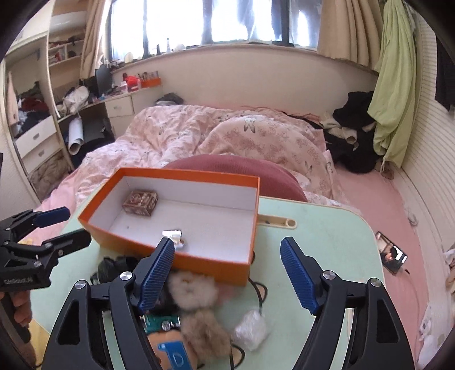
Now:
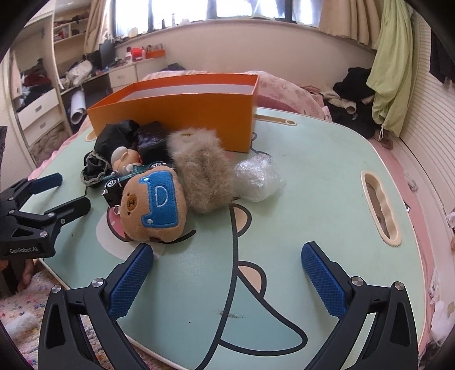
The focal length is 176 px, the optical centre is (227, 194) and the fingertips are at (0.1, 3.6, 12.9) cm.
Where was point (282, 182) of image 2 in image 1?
[272, 324]
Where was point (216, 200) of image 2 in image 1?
[218, 357]
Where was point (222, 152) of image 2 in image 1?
[220, 328]
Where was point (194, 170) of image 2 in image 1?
[200, 343]
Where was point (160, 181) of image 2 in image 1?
[175, 349]
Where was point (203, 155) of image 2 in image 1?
[206, 333]
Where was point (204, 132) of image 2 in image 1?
[203, 281]
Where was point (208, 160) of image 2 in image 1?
[210, 336]
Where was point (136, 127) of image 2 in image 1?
[136, 263]
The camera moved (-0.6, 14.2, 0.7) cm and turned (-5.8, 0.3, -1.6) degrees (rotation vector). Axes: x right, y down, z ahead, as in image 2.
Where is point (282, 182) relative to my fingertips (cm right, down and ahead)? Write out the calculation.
Match in image 1: (272, 324)
Lens distortion: too large to triangulate
Estimated depth ~ 16.8 cm
Right of the camera ~ 5.4 cm
Down from the camera ~ -1.2 cm
From the fingertips = (right, down, depth) - fingertips = (5.4, -1.2, 16.8) - (0.1, 3.6, 12.9) = (5.3, -4.8, 3.9) cm
Between the fingers? no
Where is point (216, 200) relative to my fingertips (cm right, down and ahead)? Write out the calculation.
Match in image 1: (218, 357)
Lens distortion: too large to triangulate
Estimated depth ~ 12.4 cm
Right of the camera = (x - centre x) * depth / focal length = (216 - 227) * 12.4 / 176 = -0.8 cm
Down from the camera = (y - centre y) * depth / focal length = (200 - 194) * 12.4 / 176 = 0.4 cm
From the fingertips = (right, down, depth) - fingertips = (-0.8, 0.4, 12.4) - (0.1, 3.6, 12.9) = (-0.9, -3.2, -0.5) cm
Between the fingers? no
